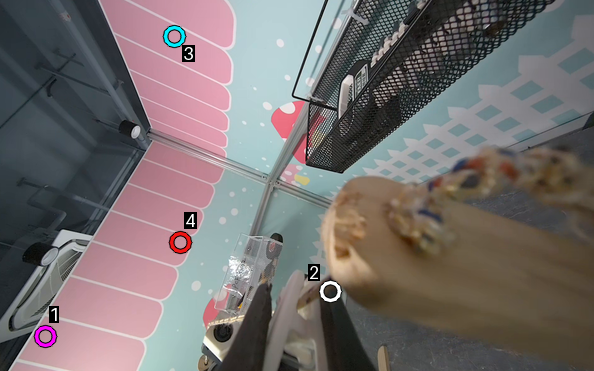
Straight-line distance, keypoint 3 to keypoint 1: 34 inches.
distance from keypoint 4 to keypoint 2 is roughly 33 inches
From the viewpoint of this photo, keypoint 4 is 31 inches away.
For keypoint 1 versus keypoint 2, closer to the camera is keypoint 2.
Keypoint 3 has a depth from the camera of 19 inches.
